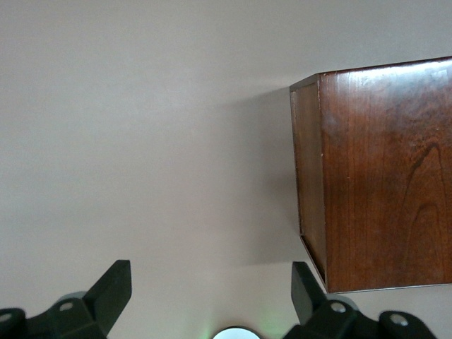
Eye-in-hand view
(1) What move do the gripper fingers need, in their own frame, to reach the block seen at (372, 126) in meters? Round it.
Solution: Head 0.21 metres to the right, 0.11 metres up and 0.23 metres forward.
